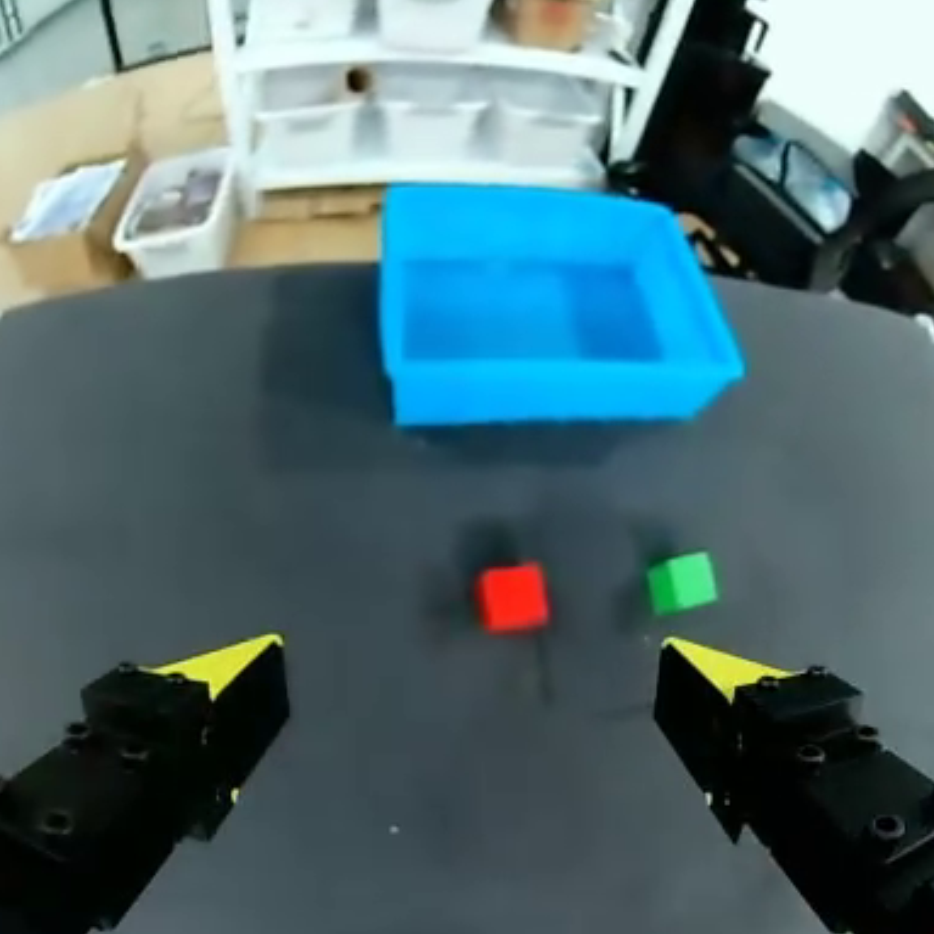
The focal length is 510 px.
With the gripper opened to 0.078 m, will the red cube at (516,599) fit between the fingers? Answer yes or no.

yes

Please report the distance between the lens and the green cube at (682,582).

0.280 m

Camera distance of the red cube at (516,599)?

0.263 m

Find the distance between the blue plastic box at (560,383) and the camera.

0.297 m

